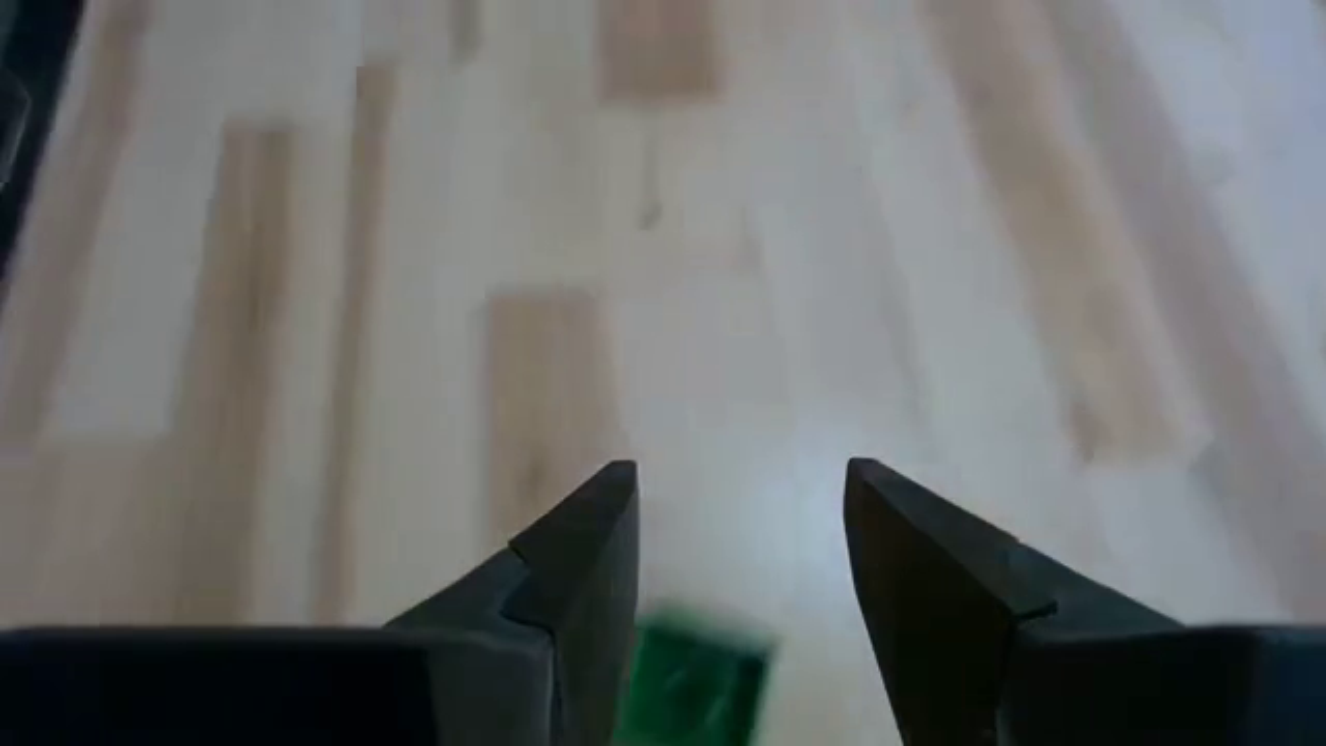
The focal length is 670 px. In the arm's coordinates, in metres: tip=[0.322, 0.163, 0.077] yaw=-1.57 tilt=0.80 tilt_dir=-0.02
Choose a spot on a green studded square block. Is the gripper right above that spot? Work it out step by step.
Green studded square block: pixel (701, 662)
Where the gripper would land: (708, 570)
Error right in the picture ~ -0.003 m
Error up in the picture ~ -0.024 m
Picture right, in the arm's axes = (cos(yaw), sin(yaw)) = (cos(-1.57), sin(-1.57)) = (0.001, -1.000)
Picture up, in the arm's axes = (-sin(yaw), cos(yaw)) = (1.000, 0.001)
Move = error right * picture right + error up * picture up = -0.003 * (0.001, -1.000) + (-0.024) * (1.000, 0.001) = (-0.024, 0.003) m
New position = tip + move = (0.322, 0.163) + (-0.024, 0.003) = (0.298, 0.166) m
Length of the move = sqrt((-0.024)**2 + 0.003**2) = 0.024 m
Lined up (within 0.02 m)? 0.024 >= 0.02, so no
